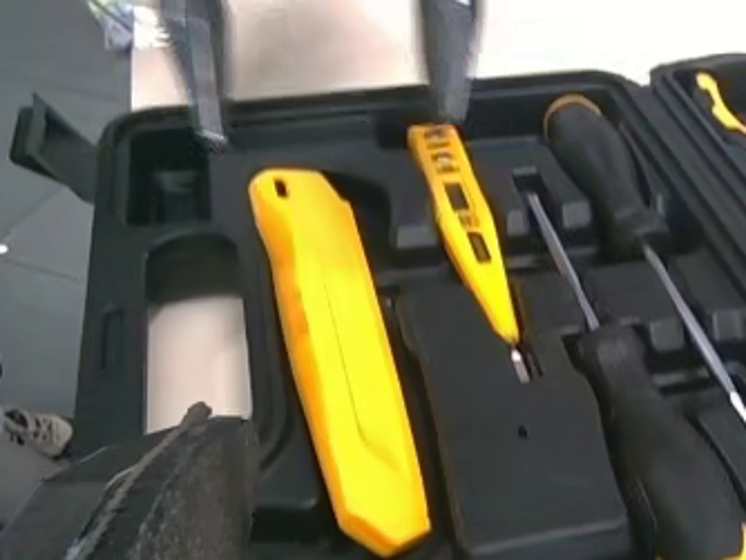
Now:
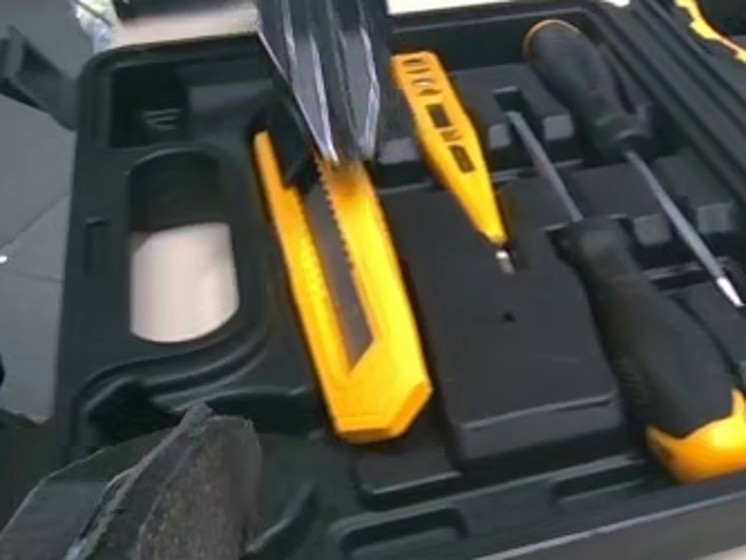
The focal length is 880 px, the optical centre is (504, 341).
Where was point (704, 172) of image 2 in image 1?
[719, 275]
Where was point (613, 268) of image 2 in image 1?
[627, 383]
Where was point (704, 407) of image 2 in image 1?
[713, 543]
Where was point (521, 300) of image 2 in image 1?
[535, 413]
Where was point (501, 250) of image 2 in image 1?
[515, 352]
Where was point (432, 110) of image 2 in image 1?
[450, 190]
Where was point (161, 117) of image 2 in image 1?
[179, 179]
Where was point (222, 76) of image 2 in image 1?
[241, 143]
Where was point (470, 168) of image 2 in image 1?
[486, 258]
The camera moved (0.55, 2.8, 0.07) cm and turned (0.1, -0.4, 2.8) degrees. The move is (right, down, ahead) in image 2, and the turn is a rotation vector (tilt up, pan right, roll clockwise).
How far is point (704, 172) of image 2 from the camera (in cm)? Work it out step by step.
Same point in image 1: (719, 275)
Lens distortion: small
With the camera's turn undone = (719, 275) rotated by (-0.1, 0.4, -2.8) degrees = (722, 266)
Shift in y = 266 - 172 = 94 px
Pixels from centre = 266 - 341 = -75 px
Depth = (focal length · move down - pixels from centre · move ahead) / shift = (880 · 2.8 - (-75) · 0.07) / 94 = (2464 - (-5.25)) / 94 = 2469.25 / 94 = 26.3 cm
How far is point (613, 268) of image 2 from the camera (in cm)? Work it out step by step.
Same point in image 1: (627, 383)
Lens distortion: small
With the camera's turn undone = (627, 383) rotated by (-0.1, 0.4, -2.8) degrees = (635, 378)
Shift in y = 378 - 268 = 110 px
Pixels from centre = 378 - 341 = 37 px
Depth = (focal length · move down - pixels from centre · move ahead) / shift = (880 · 2.8 - 37 · 0.07) / 110 = (2464 - 2.59) / 110 = 2461.41 / 110 = 22.4 cm
